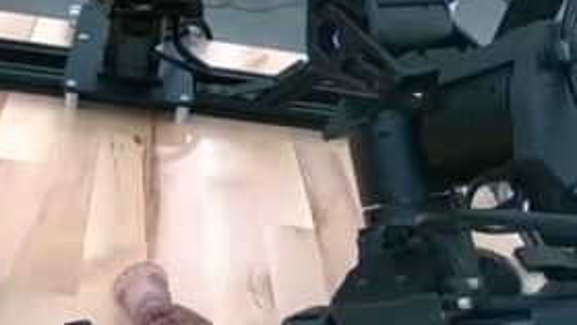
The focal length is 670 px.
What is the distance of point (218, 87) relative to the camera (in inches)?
26.91

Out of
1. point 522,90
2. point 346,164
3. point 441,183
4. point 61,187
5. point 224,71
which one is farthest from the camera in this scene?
point 224,71

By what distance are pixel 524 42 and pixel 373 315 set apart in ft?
0.480

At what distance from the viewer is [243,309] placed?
45.8 centimetres

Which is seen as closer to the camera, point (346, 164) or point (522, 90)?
point (522, 90)

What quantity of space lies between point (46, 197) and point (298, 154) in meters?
0.249

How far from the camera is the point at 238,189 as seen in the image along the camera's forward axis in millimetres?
577

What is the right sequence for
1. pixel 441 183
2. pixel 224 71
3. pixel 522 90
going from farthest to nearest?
1. pixel 224 71
2. pixel 441 183
3. pixel 522 90

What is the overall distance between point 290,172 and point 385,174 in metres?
0.251

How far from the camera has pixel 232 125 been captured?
66.6 centimetres

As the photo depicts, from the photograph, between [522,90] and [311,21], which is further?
[311,21]

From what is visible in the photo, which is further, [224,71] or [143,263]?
[224,71]

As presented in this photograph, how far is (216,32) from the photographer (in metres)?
2.933

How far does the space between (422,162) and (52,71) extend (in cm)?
42.1

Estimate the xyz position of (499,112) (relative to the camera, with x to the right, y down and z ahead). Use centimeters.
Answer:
(9.7, -2.2, 33.9)

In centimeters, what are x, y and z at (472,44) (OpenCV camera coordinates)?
(9.7, -6.2, 39.1)

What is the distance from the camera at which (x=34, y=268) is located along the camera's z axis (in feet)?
1.433

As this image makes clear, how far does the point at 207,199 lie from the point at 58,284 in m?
0.160

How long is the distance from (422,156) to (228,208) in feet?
0.724

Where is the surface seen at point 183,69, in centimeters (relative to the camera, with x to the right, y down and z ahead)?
(-10.8, -9.3, 68.1)

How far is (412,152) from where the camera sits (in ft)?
1.218

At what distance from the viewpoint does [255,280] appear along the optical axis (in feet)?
1.597

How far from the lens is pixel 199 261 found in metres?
0.486
